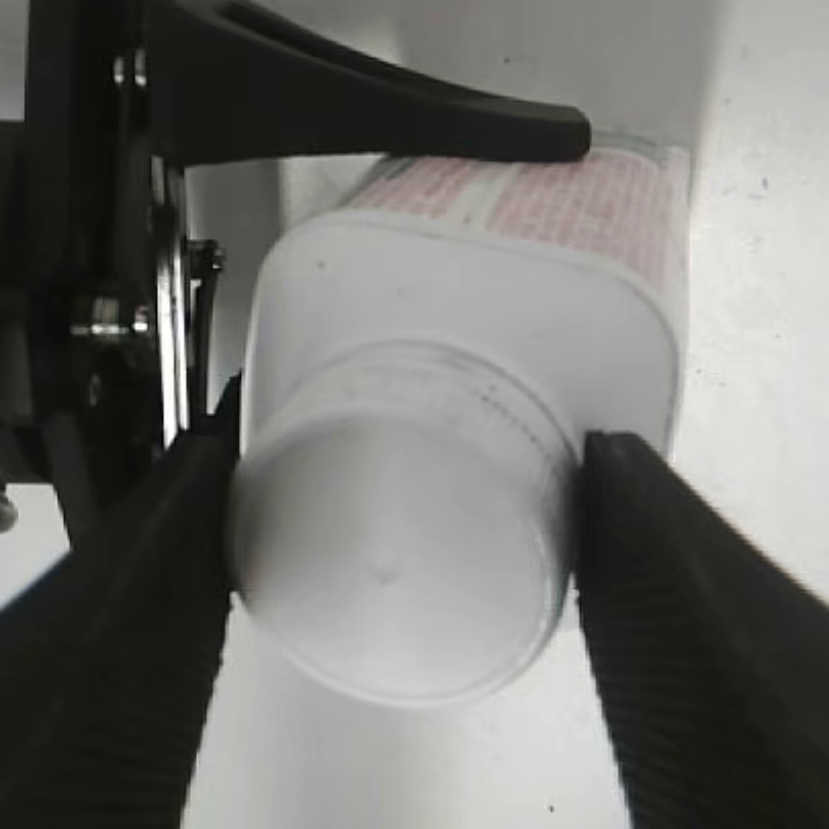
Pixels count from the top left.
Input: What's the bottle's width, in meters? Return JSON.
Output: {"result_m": 0.054}
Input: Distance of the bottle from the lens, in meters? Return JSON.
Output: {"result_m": 0.115}
